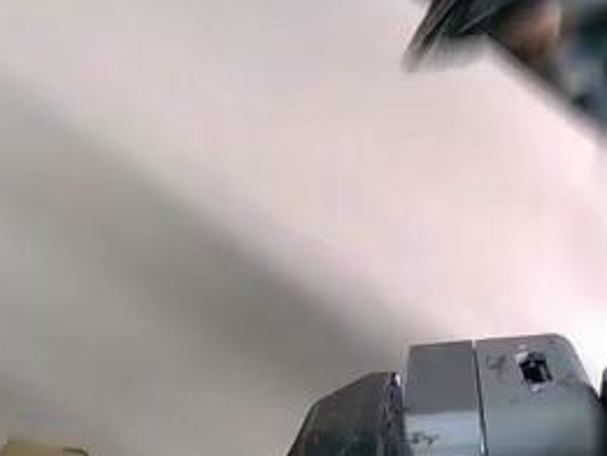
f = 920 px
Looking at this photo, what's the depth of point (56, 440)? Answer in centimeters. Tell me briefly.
Looking through the camera, point (56, 440) is about 26.5 cm away.

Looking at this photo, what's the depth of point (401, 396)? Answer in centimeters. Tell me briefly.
Looking through the camera, point (401, 396) is about 9.8 cm away.

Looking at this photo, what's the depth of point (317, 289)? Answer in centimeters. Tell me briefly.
Looking through the camera, point (317, 289) is about 37.4 cm away.

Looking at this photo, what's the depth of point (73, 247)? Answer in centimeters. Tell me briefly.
Looking through the camera, point (73, 247) is about 32.4 cm away.

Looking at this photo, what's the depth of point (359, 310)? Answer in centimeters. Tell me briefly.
Looking through the camera, point (359, 310) is about 37.8 cm away.

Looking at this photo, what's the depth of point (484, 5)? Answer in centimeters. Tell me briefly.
Looking through the camera, point (484, 5) is about 17.1 cm away.

